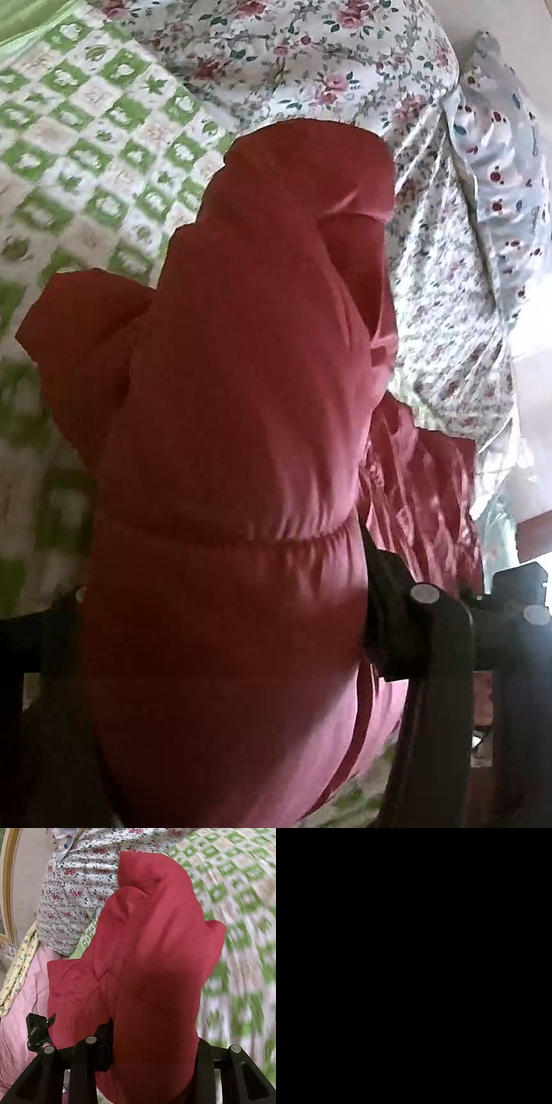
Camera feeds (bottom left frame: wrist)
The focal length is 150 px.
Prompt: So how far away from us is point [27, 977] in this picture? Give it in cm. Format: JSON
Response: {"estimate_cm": 70.6}

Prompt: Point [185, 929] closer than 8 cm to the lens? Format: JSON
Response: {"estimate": false}

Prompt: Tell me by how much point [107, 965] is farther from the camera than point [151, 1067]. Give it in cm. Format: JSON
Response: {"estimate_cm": 9.4}

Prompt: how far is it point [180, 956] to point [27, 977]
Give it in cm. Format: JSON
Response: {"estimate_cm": 94.0}

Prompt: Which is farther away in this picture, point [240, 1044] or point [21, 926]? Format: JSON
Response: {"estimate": "point [21, 926]"}

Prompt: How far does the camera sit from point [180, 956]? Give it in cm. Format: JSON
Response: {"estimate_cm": 9.5}

